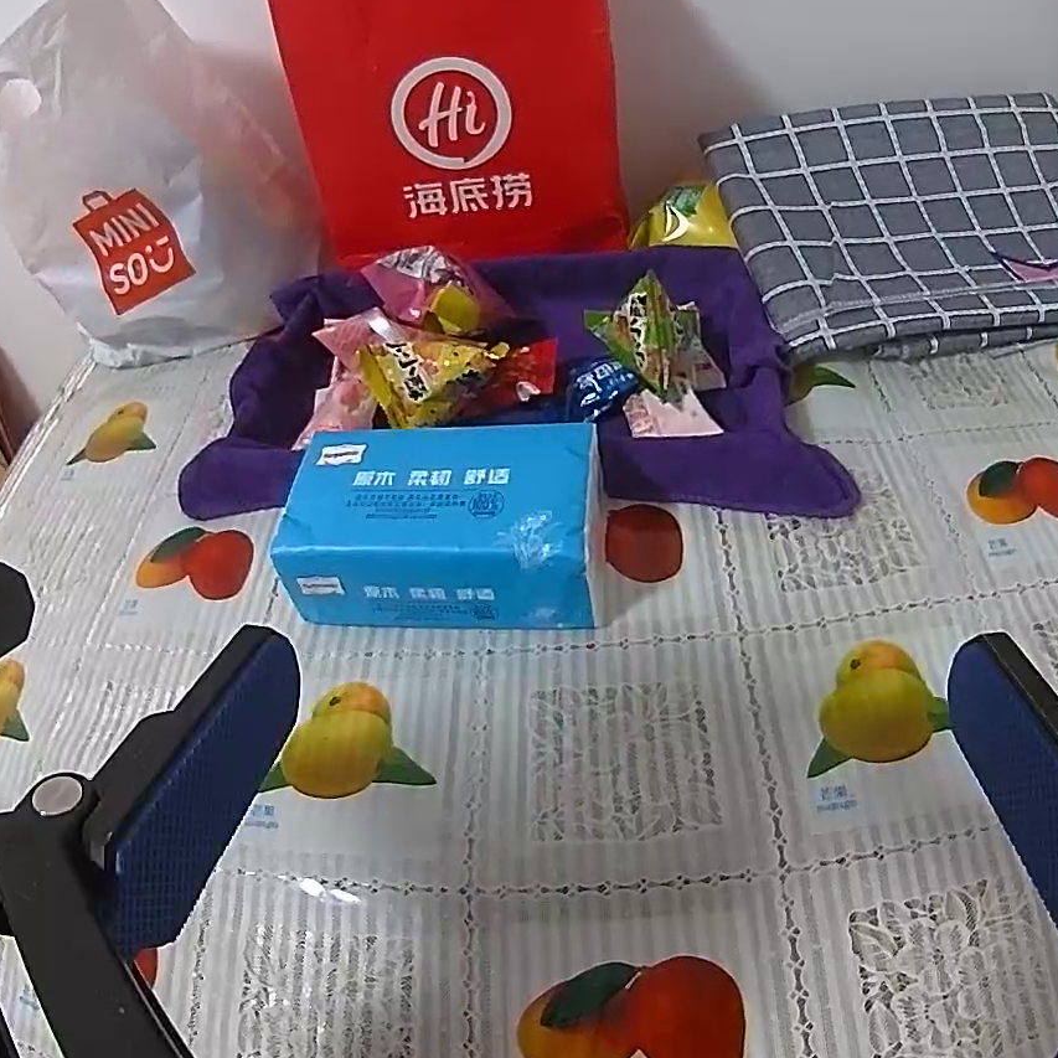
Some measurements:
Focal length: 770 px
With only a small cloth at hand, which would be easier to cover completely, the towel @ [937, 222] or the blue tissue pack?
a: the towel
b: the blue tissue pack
b
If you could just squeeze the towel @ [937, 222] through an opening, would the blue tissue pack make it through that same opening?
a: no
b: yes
b
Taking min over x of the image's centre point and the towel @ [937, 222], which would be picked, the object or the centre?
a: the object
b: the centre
b
